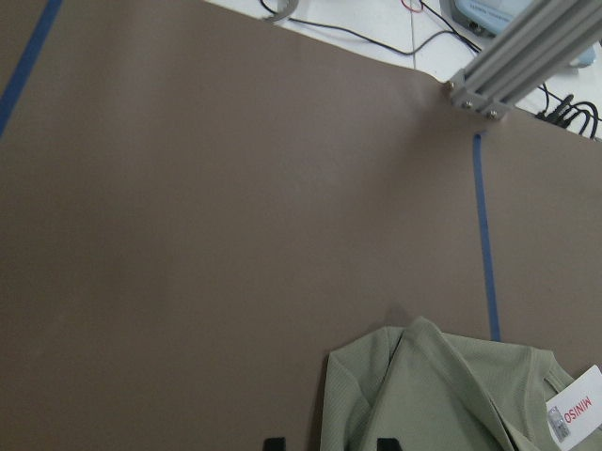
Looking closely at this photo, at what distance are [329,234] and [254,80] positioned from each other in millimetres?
140

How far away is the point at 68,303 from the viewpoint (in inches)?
10.00

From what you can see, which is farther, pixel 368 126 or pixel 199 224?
pixel 368 126

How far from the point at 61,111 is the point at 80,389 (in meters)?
0.17

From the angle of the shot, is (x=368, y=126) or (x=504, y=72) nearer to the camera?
(x=368, y=126)

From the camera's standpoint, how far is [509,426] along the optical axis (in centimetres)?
35.5

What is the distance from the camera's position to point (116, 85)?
1.004 ft

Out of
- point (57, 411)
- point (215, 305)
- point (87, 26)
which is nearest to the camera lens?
point (57, 411)

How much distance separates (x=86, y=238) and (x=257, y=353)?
0.13 meters

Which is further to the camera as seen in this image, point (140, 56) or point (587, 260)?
point (587, 260)

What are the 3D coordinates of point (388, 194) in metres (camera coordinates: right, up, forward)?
(0.075, 0.029, 0.379)

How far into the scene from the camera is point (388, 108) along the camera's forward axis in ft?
1.34

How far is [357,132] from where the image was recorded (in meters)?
0.39

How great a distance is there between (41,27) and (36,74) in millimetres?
37

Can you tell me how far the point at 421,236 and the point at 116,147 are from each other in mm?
253

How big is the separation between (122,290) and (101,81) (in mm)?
147

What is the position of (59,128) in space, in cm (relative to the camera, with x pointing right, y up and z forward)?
(-15.6, 6.4, 28.1)

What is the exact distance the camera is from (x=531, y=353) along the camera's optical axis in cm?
39.1

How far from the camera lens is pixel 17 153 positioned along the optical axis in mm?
267

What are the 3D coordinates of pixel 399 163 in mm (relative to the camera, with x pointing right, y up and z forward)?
(88, 59, 395)

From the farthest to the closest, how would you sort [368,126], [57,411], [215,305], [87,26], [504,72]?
[504,72] → [368,126] → [87,26] → [215,305] → [57,411]

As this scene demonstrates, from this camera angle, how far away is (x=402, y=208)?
1.251 ft

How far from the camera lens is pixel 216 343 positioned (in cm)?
28.2
